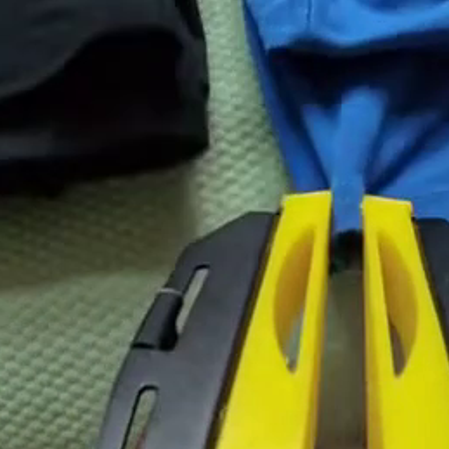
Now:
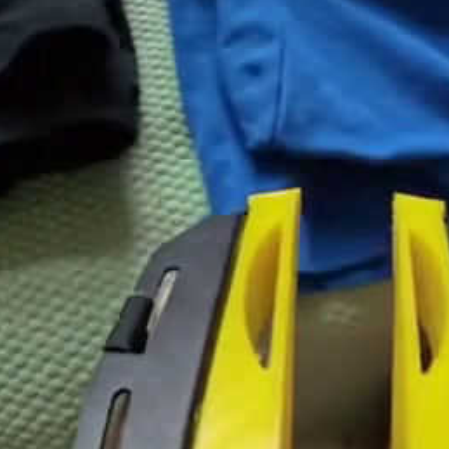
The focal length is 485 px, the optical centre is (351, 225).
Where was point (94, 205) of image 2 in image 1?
[155, 214]
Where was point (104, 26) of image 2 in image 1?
[174, 23]
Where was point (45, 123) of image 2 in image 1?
[106, 135]
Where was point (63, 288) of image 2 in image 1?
[121, 304]
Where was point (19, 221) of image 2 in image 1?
[74, 227]
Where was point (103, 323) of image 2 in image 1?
hidden
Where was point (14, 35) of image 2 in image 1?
[69, 26]
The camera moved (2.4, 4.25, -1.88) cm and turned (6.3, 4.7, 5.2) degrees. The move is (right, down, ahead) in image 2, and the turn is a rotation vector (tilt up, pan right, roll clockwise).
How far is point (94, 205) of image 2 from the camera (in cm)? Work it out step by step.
Same point in image 1: (155, 214)
Lens distortion: too large to triangulate
Depth by eye ~ 25.5 cm
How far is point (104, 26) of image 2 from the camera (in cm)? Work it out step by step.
Same point in image 1: (174, 23)
Lens distortion: too large to triangulate
Depth by eye ~ 21.8 cm
